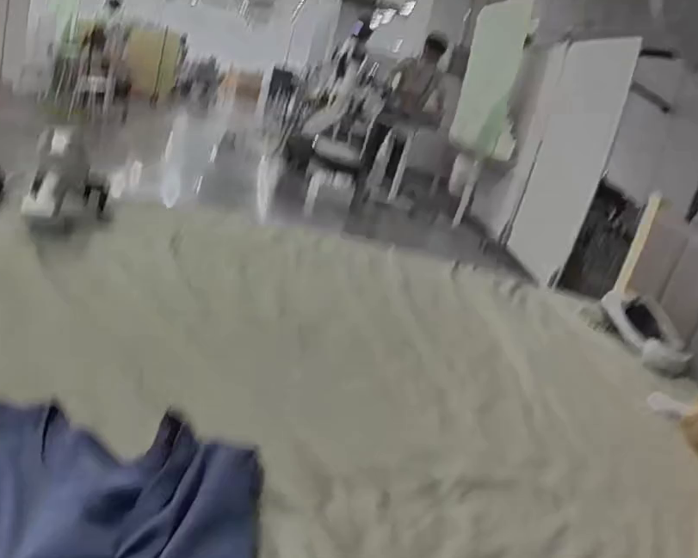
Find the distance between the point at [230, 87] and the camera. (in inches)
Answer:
269.8 in.
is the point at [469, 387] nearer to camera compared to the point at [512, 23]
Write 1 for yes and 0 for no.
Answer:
1
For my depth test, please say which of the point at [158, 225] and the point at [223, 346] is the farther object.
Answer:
The point at [158, 225].
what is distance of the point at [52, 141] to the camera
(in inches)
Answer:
29.2 in.
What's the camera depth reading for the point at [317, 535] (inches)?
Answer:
14.2 in.
